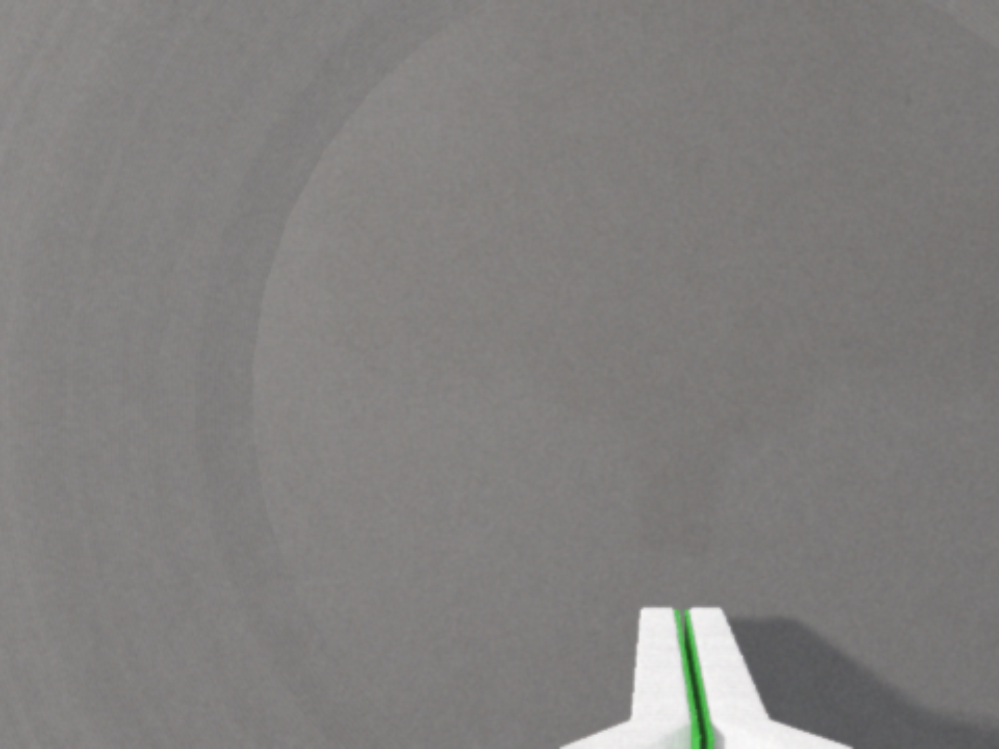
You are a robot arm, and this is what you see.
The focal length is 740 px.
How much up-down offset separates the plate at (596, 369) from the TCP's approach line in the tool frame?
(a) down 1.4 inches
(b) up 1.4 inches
b
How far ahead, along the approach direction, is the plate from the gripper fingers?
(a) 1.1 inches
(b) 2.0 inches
a
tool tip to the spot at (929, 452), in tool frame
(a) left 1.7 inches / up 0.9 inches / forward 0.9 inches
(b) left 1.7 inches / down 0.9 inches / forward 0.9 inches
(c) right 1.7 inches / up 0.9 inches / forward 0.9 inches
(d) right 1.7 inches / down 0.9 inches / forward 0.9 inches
c
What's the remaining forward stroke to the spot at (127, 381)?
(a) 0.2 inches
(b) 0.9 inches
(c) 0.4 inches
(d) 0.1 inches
b
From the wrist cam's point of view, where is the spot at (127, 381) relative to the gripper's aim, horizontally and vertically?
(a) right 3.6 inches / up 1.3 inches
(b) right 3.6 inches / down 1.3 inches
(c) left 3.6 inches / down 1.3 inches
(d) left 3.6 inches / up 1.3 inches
d
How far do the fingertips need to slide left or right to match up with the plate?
Left 0.5 inches
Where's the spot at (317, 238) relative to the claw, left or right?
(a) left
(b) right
a
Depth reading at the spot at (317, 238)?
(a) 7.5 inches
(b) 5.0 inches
b
